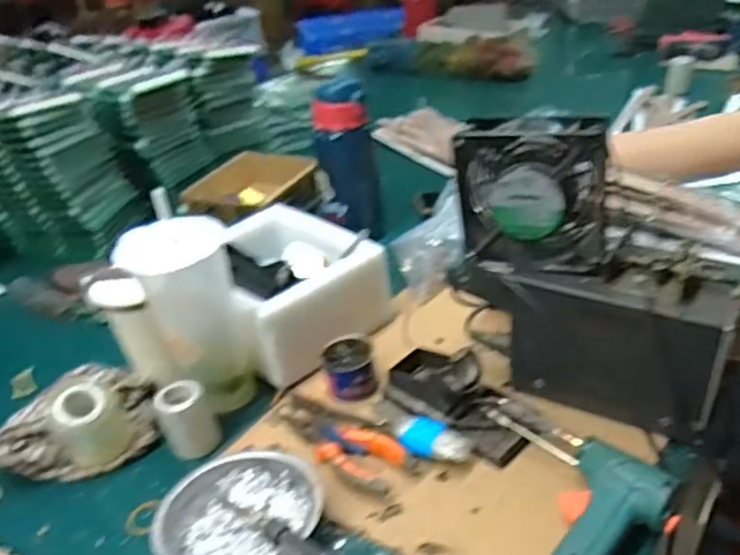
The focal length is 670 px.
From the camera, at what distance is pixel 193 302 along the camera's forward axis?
647mm

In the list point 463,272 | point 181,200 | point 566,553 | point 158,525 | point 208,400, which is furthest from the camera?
point 181,200

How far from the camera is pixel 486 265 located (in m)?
0.587

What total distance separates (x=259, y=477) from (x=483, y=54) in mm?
1239

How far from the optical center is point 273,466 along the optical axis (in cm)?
58.3

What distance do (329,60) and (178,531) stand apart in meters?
1.499

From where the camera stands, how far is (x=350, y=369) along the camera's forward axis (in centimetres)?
66.3

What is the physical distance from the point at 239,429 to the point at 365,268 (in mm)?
207

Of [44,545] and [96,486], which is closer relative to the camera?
[44,545]

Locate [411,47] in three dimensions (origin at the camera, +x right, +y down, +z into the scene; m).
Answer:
(0.114, -0.563, 1.781)

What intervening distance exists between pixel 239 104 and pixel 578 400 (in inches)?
31.12

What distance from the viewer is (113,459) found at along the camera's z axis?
64.8 centimetres

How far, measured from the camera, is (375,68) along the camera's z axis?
5.943 ft

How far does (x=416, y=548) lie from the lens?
51.4 cm

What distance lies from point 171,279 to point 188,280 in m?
0.014

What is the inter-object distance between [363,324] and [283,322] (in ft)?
0.331

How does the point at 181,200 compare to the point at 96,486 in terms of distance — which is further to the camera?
the point at 181,200

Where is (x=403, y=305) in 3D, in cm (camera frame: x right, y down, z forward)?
(4.1, 3.5, 79.4)

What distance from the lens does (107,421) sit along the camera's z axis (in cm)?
66.2

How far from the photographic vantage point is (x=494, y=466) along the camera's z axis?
566 millimetres

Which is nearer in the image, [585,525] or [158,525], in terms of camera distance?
[585,525]

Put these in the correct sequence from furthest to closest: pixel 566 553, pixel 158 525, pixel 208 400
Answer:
1. pixel 208 400
2. pixel 158 525
3. pixel 566 553

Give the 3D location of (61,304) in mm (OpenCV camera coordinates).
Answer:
(-389, 41, 918)
